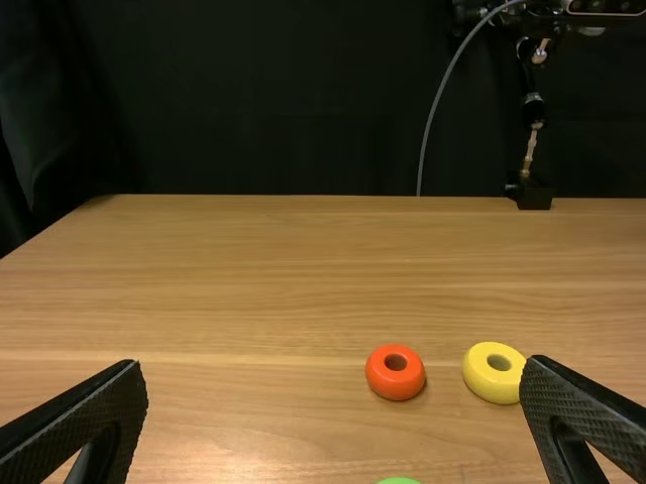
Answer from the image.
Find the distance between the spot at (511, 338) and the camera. 33.6 centimetres
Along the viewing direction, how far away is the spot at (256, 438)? 25.6 centimetres
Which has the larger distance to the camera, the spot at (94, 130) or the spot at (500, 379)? the spot at (94, 130)
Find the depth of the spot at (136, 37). 59.0 centimetres
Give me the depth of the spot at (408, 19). 57.9 centimetres
